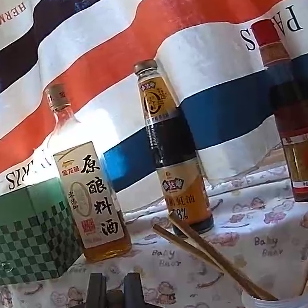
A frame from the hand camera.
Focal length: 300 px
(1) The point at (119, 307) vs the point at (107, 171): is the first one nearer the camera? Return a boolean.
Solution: true
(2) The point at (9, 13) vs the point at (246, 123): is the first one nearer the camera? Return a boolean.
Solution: false
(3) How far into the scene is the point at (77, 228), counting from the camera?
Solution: The camera is 388 mm from the point at (77, 228).
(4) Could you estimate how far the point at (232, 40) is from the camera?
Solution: It's 367 mm away.
